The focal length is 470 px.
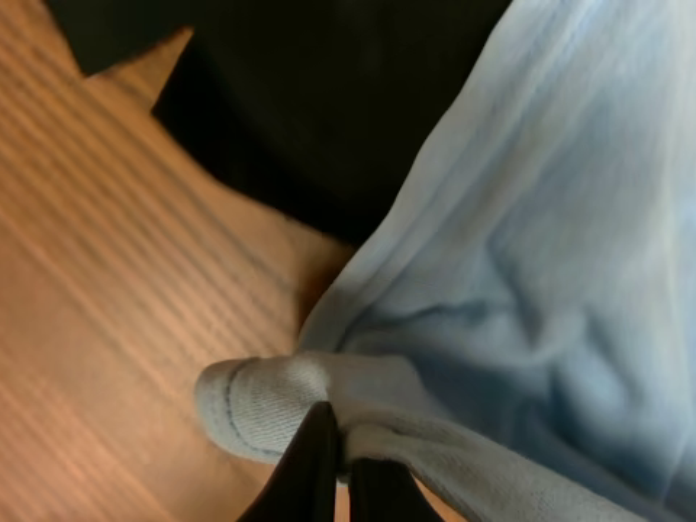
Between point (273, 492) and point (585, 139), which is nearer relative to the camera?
point (273, 492)

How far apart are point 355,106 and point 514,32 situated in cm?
5.4

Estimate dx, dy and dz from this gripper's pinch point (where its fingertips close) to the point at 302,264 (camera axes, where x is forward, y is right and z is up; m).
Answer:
(0.076, -0.015, 0.033)

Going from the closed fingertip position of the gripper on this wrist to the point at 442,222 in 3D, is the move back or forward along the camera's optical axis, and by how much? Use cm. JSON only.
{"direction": "forward", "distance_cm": 6.2}

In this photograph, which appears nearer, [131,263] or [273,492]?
[273,492]

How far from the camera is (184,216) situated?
171 mm

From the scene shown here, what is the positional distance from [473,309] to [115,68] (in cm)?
15.0

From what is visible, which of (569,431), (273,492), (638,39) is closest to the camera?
(273,492)

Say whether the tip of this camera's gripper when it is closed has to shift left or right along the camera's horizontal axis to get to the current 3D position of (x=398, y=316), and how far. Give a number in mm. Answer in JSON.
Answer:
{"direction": "right", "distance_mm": 19}

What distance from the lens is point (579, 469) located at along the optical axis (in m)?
0.166

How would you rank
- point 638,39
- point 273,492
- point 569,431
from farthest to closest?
point 569,431, point 638,39, point 273,492

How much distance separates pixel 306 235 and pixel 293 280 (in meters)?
0.018

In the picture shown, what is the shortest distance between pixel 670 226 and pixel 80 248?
0.207 m

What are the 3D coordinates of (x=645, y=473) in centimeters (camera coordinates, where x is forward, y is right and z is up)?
(16.7, 10.7, -7.6)

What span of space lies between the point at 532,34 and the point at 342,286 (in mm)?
100

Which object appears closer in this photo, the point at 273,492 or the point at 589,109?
the point at 273,492

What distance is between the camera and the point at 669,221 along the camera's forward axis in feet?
0.492

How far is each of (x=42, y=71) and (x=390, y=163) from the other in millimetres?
127

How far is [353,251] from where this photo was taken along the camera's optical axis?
167 millimetres

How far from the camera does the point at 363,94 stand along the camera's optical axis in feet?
0.507

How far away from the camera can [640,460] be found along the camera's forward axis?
167 mm

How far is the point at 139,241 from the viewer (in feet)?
0.575

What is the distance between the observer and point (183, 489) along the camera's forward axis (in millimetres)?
198

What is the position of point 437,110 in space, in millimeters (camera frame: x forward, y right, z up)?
(154, 29, 49)

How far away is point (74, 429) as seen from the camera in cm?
19.6

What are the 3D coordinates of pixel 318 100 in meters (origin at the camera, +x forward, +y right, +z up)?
(0.156, -0.010, 0.053)

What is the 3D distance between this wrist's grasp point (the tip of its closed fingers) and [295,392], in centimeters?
5.4
